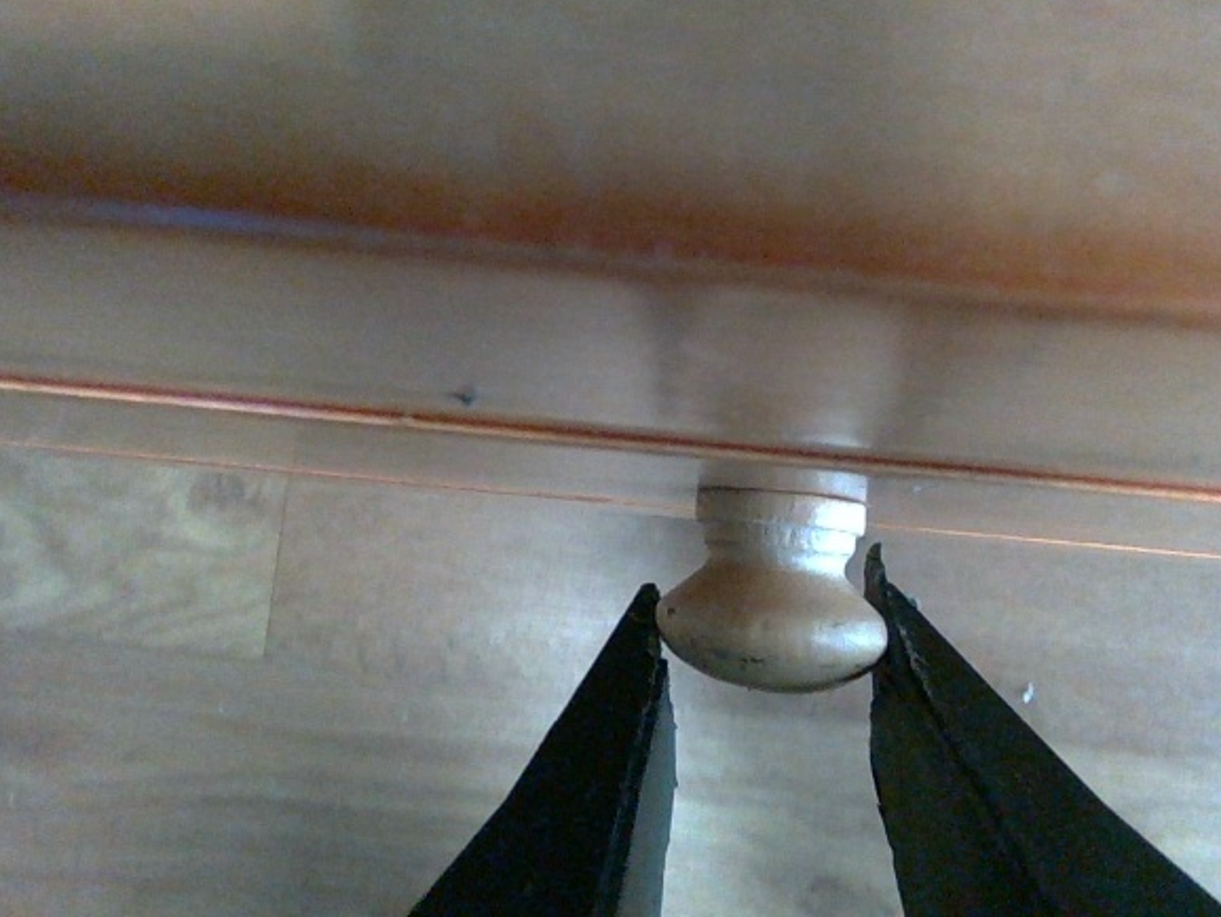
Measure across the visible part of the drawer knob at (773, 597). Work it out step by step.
Real size ≈ 2.0 cm
Edges: (768, 690), (780, 492)
Size in the image = √((780 − 768)² + (690 − 492)²) = 198 px
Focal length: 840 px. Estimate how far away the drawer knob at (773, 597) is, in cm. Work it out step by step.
Depth = focal length × real size / size in the image = 840 × 2.0 / 198 = 8.5 cm
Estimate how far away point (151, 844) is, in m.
0.38
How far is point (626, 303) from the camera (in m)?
0.06
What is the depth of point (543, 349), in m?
0.07
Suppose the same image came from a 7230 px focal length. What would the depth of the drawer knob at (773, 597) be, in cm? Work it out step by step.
Depth = focal length × real size / size in the image = 7230 × 2.0 / 198 = 73.0 cm
